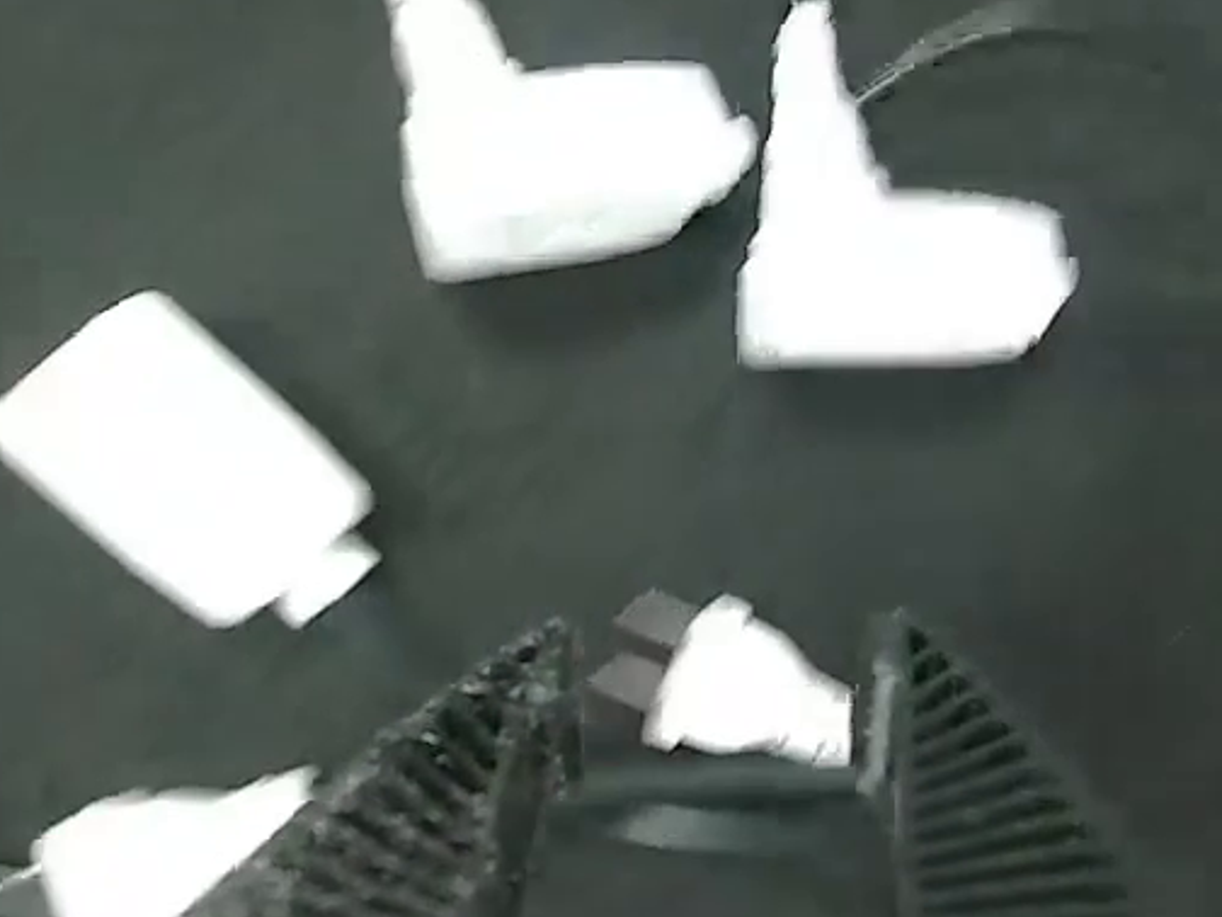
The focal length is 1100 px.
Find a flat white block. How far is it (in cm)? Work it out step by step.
Pixel: (178, 457)
Endpoints: (53, 351), (336, 599)
Size in pixels = sqrt((336 - 53)^2 + (599 - 351)^2) = 376 px
True size: about 5.9 cm
Distance = focal length * true size / size in pixels = 1100 * 5.9 / 376 = 17.3 cm
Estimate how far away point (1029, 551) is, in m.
0.219
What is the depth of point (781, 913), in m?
0.207
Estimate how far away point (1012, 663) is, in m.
0.217
